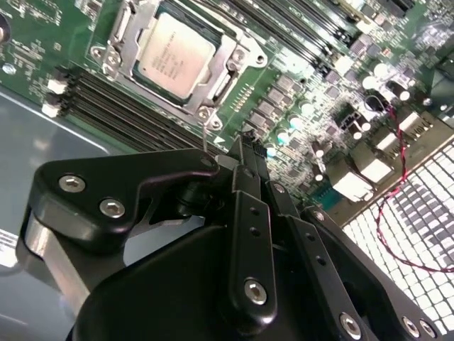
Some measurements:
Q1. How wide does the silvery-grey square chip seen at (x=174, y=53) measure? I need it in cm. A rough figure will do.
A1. About 4 cm

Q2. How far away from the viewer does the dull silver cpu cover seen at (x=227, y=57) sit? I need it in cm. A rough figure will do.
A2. About 18 cm

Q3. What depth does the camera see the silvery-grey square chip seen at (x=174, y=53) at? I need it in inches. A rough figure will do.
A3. About 7 in

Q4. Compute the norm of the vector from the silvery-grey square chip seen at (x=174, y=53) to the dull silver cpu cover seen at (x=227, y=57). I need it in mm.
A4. About 34 mm

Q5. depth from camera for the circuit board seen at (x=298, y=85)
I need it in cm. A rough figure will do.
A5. About 19 cm

